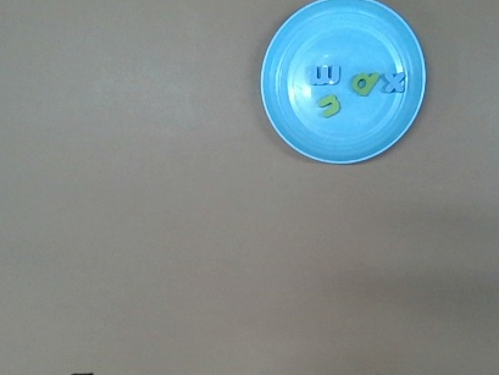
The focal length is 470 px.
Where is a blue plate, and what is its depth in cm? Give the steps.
Pixel: (347, 139)
Edge pixels: (283, 139), (403, 19)
Apparent size = √((403 − 283)² + (139 − 19)²) = 170 px
Physical size ≈ 20.0 cm
Depth = focal length × physical size ÷ apparent size = 470 × 20.0 ÷ 170 = 55.3 cm
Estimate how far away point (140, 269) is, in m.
0.67
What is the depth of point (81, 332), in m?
0.69
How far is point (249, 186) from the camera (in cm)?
63.3
